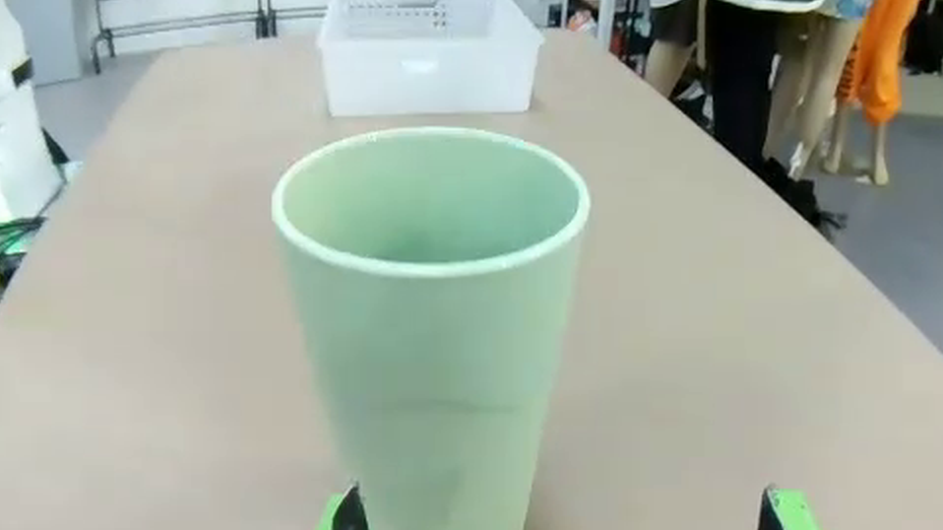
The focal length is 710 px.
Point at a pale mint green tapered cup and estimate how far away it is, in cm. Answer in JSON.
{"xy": [430, 237], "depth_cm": 23.4}
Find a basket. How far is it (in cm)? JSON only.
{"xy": [412, 46], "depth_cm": 61.8}
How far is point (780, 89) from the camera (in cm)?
220.5
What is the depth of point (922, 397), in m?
0.376
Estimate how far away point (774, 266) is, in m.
0.478
